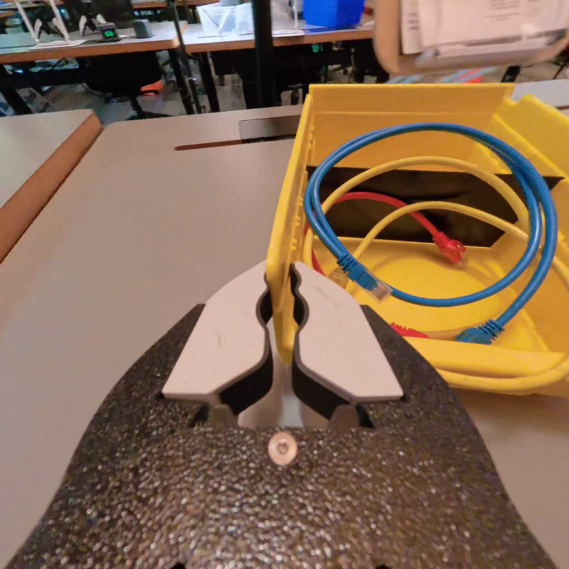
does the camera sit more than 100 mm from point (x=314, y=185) Yes.
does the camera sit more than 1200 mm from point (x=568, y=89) No.
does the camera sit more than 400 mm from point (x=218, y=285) No.
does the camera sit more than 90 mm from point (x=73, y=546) No.
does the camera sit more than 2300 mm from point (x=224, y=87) Yes.
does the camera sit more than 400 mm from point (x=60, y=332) No.
